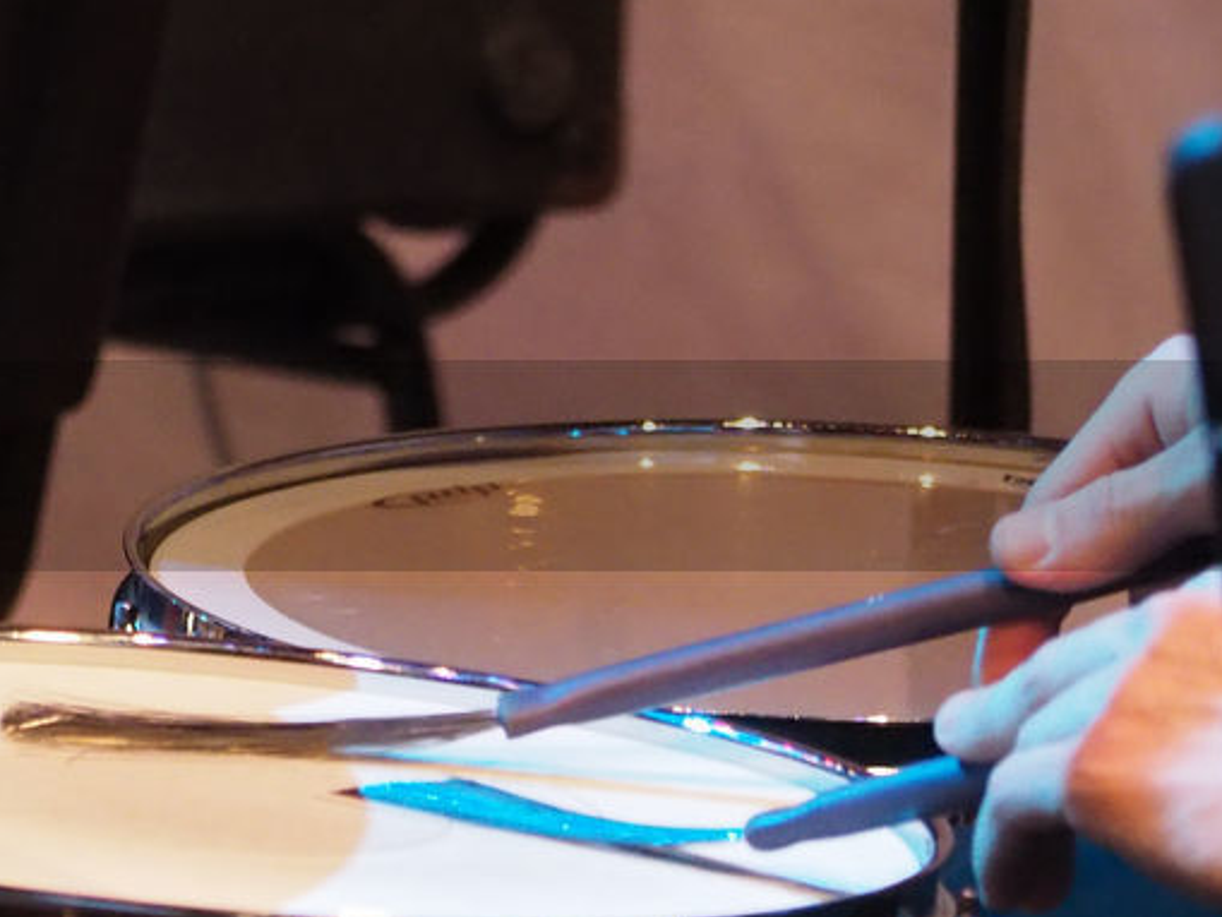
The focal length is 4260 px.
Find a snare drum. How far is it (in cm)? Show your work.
Pixel: (584, 550)
Edge pixels: (123, 550), (980, 550)
Span in the image = 980 - 123 = 857 px
Actual span ≈ 29.1 cm
Depth = focal length × actual span / span in the image = 4260 × 29.1 / 857 = 144.7 cm
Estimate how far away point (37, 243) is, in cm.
190.4
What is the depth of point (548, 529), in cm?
146.2
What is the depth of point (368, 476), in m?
1.49
